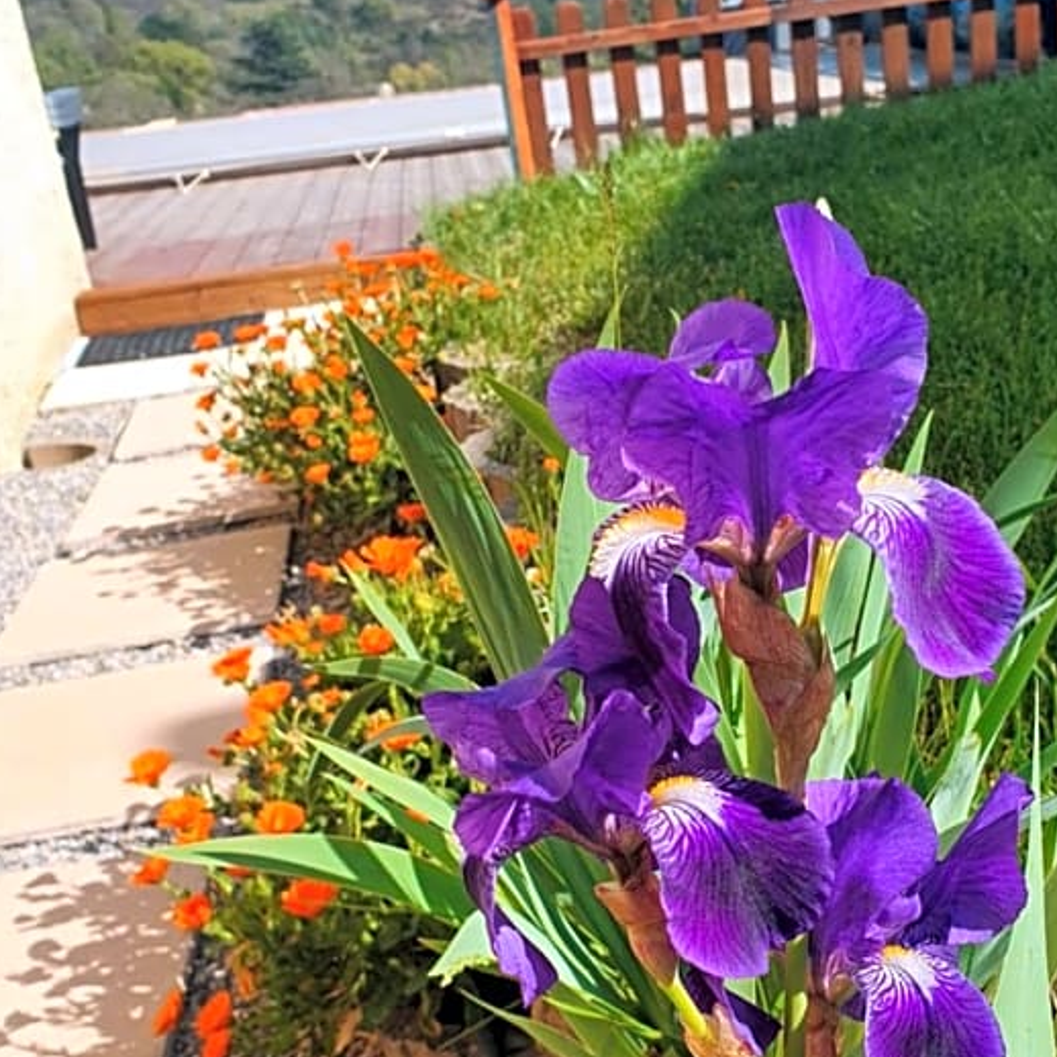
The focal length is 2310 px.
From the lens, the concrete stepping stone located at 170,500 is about sixteen feet away.
